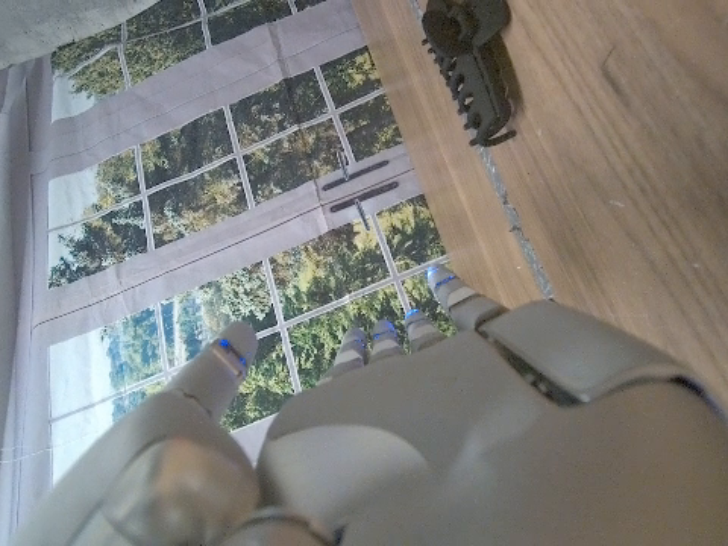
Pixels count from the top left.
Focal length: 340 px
1. Figure out the depth difference between the surface at 338,91 and the closer surface at 348,231
That's about 3.5 inches.
2. Estimate the distance between the camera and the surface at 156,81.
Estimated at 29.2 inches.
3. Going by depth from the camera, is the surface at 196,93 the nearer one relative to the surface at 601,241?
no
4. For this image, determine the depth of the surface at 640,28.
It's about 4.9 inches away.
5. Find the distance between the surface at 657,222 and the camera.
I'd estimate 5.6 inches.
